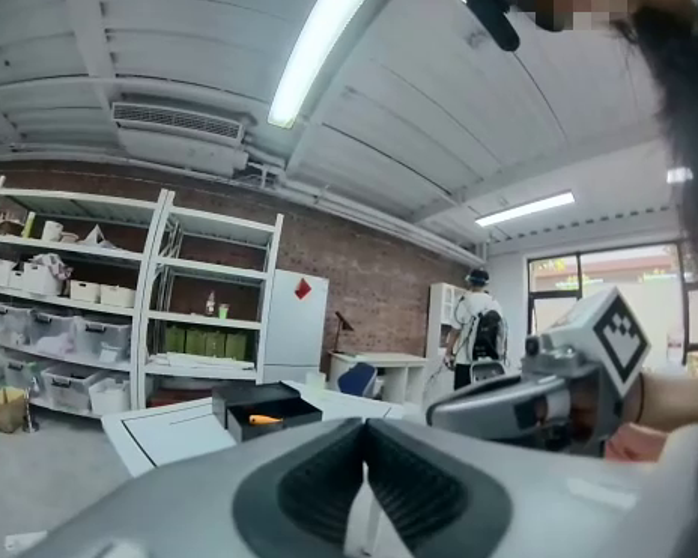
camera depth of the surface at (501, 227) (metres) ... 3.4
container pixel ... (267, 408)
